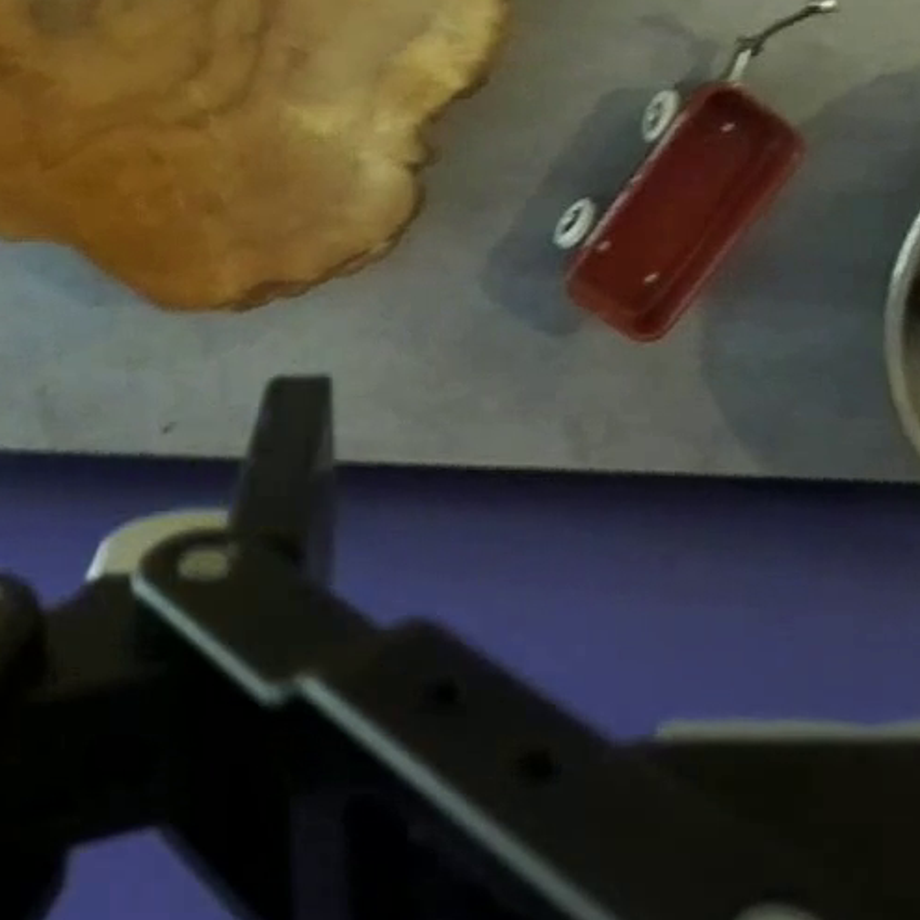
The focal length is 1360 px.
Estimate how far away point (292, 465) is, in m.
0.13
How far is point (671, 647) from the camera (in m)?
0.52
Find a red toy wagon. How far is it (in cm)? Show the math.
Location: (684, 220)
Endpoints: (646, 106), (770, 203)
Span in pixels = √((770 − 646)² + (203 − 106)²) = 157 px
True span ≈ 6.2 cm
Distance = focal length × true span / span in pixels = 1360 × 6.2 / 157 = 53.7 cm
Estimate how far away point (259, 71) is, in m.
0.50
